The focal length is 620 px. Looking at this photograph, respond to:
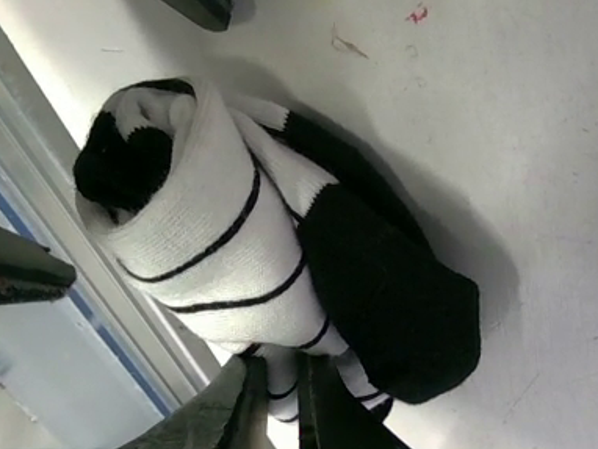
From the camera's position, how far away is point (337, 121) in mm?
114

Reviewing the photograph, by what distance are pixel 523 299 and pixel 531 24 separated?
53 mm

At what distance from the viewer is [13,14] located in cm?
15.9

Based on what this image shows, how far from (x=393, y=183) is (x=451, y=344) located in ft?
0.106

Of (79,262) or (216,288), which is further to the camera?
(79,262)

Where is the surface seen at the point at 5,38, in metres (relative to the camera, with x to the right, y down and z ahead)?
(-0.079, -0.050, 0.169)

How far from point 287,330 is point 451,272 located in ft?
0.105

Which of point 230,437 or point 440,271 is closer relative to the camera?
point 230,437

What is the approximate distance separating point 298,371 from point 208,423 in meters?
0.042

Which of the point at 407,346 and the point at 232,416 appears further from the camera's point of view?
the point at 407,346

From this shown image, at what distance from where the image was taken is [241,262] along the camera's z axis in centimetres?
10.3

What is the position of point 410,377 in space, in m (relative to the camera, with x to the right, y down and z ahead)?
(0.022, 0.030, 0.119)

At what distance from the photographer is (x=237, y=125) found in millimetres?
110

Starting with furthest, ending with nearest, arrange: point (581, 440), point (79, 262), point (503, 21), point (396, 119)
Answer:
point (79, 262)
point (581, 440)
point (396, 119)
point (503, 21)

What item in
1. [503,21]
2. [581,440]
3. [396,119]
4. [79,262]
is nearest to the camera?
[503,21]

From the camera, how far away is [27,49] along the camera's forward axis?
0.544ft

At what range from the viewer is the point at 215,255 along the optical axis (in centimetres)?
10.0

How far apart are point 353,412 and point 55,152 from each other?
14.3 centimetres

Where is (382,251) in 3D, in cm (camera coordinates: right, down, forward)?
(1.5, 0.5, 10.7)

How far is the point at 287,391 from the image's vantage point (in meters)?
0.133

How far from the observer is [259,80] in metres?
0.119

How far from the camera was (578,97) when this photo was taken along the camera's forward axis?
3.28 inches

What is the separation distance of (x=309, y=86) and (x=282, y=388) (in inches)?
2.51
